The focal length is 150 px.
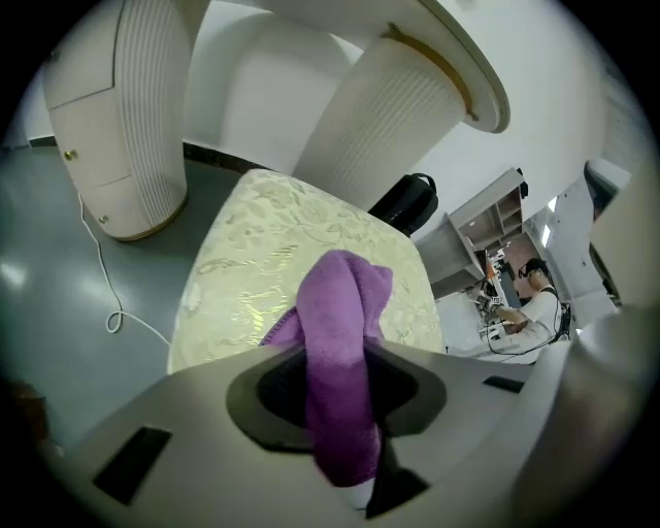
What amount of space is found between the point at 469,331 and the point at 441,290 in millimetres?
1628

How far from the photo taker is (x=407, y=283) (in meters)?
0.227

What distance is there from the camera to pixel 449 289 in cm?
140.2

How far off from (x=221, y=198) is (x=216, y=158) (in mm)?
267

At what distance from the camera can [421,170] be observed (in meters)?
0.716

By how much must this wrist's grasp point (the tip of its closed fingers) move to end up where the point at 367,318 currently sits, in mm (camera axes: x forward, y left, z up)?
(-7, -17, 15)

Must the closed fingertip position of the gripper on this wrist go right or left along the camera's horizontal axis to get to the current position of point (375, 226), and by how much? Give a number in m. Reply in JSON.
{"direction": "right", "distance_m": 0.066}

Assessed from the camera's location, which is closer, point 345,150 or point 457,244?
point 345,150

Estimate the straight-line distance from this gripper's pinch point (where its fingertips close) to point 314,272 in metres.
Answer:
0.050

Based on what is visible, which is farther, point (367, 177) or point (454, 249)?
point (454, 249)

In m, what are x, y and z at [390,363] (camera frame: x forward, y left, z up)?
(0.069, -0.030, -0.052)

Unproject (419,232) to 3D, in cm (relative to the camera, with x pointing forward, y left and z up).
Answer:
(118.3, -73.3, 24.6)

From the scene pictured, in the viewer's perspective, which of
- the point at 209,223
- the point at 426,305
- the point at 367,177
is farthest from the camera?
the point at 209,223

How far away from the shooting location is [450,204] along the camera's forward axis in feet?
3.016

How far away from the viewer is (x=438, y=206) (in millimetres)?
944

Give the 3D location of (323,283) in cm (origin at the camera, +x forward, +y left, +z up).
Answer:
(10.0, 0.5, -1.4)

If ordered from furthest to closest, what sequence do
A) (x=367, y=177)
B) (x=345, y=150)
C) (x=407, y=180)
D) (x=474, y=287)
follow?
(x=474, y=287) > (x=407, y=180) > (x=367, y=177) > (x=345, y=150)

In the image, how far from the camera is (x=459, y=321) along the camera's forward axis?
1.944 meters

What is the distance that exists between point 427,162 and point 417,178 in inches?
8.51

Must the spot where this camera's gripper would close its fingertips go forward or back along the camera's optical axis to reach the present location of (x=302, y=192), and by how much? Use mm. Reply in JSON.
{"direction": "forward", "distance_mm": 82}

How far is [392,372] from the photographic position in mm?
67

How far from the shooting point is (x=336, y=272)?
101 millimetres

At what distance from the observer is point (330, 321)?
0.303ft

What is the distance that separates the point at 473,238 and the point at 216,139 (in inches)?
85.25

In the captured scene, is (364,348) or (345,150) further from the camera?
(345,150)

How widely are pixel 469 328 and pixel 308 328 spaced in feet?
11.058

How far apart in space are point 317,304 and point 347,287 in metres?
0.022
